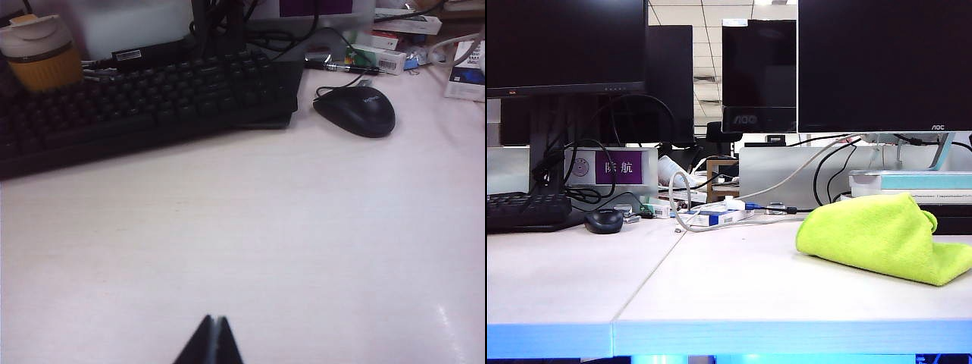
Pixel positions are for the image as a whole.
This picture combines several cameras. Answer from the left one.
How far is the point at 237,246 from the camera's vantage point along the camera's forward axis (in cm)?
27.6

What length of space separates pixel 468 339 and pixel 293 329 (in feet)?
0.34

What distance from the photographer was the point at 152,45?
545 millimetres

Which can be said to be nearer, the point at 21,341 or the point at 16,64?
the point at 21,341

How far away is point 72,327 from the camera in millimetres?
232

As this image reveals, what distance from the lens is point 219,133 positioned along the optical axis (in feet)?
1.39

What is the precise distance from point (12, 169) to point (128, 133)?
0.411 feet

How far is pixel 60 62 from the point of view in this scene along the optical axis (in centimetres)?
44.7

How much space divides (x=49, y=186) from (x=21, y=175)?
0.160ft

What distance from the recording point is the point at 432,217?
283mm

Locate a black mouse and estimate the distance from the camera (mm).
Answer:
(356, 111), 380 mm

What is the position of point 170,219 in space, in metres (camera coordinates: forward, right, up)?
(0.308, -0.071, -0.033)

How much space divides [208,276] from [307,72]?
1.346ft

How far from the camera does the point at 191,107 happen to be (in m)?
0.39

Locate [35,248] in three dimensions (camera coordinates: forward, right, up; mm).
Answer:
(294, -182, -56)

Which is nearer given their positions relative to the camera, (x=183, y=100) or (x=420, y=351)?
(x=420, y=351)

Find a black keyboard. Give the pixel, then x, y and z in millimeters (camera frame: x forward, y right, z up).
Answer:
[145,99], at (411, -124, 99)

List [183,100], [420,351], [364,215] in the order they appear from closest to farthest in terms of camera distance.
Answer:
[420,351]
[364,215]
[183,100]

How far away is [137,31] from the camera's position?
0.59m
